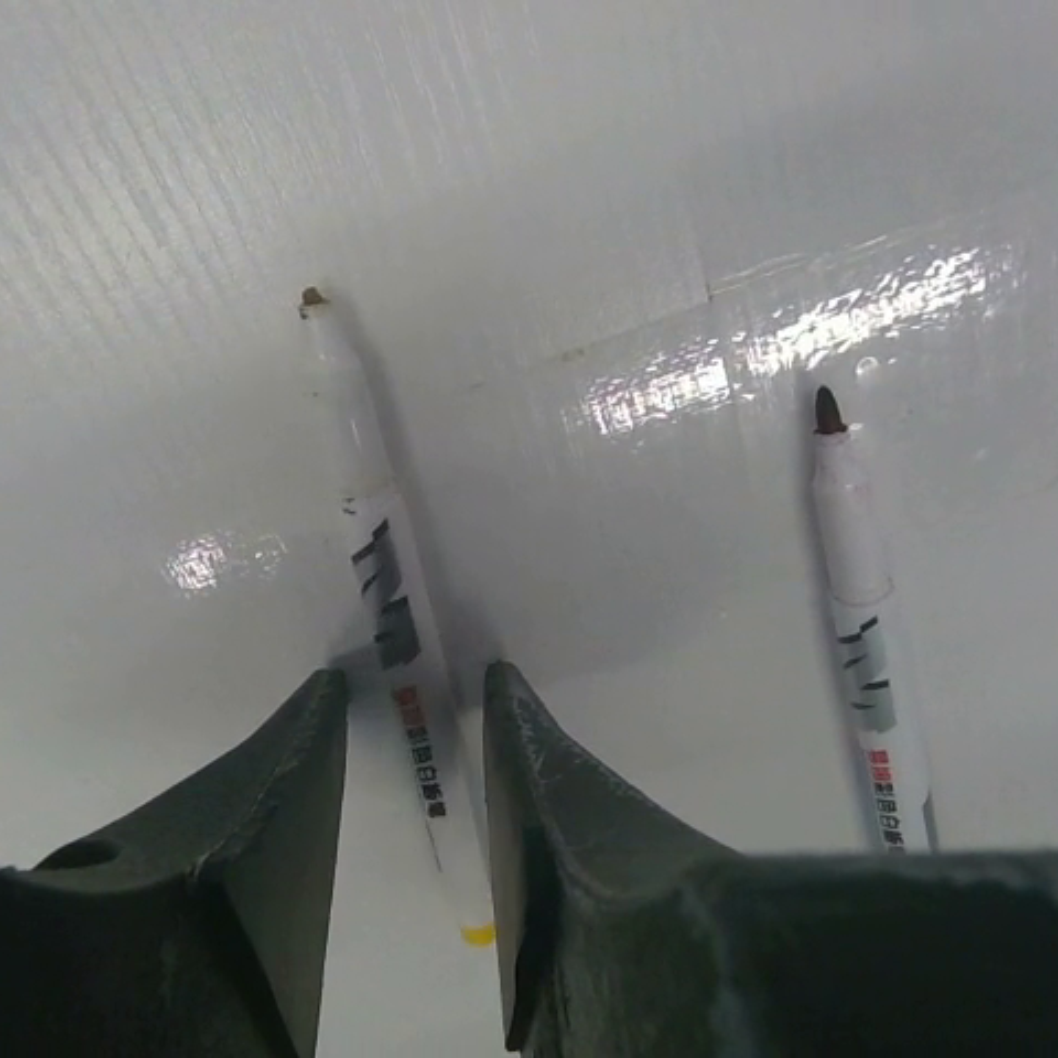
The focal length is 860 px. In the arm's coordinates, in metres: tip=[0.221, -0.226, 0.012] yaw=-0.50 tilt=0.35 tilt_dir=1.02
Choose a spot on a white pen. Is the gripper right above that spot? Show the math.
White pen: pixel (391, 583)
Spot straight below the gripper: (415, 680)
Gap right in the picture ≈ -0.003 m
Gap up in the picture ≈ 0.021 m
Picture right, in the arm's axes = (cos(yaw), sin(yaw)) = (cos(-0.50), sin(-0.50)) = (0.878, -0.479)
Picture up, in the arm's axes = (-sin(yaw), cos(yaw)) = (0.479, 0.878)
Move = gap right × picture right + gap up × picture up = -0.003 × (0.878, -0.479) + 0.021 × (0.479, 0.878) = (0.007, 0.020) m
New position = tip + move = (0.221, -0.226) + (0.007, 0.020) = (0.228, -0.206) m
Length of the move = √(0.007² + 0.020²) = 0.021 m
Lined up (within 0.02 m)? 0.021 ≥ 0.02, so no
